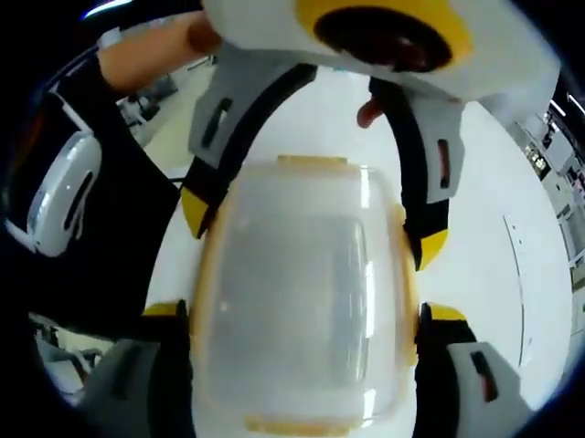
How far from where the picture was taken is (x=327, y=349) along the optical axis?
5.89 inches

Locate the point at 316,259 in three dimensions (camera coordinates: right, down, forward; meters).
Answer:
(0.015, 0.040, 0.197)

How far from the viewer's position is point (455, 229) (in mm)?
209

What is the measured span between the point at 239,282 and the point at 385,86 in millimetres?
201

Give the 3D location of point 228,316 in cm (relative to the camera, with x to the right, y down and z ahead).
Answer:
(-7.4, 9.5, 16.6)

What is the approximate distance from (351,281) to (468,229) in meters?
0.206

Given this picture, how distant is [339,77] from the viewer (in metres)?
0.494

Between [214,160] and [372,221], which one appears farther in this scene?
[372,221]

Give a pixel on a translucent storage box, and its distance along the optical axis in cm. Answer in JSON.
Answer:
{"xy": [297, 275], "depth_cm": 18.9}

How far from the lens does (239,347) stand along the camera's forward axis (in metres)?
0.150

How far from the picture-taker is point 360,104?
377 mm

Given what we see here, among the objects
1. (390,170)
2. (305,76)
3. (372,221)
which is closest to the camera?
(305,76)

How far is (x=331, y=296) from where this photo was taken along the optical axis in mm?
177

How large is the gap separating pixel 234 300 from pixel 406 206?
0.174 metres

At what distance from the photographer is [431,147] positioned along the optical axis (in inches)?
2.71

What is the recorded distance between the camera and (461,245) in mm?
196

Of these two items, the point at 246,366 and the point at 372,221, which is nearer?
the point at 246,366

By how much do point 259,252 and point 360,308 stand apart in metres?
0.121
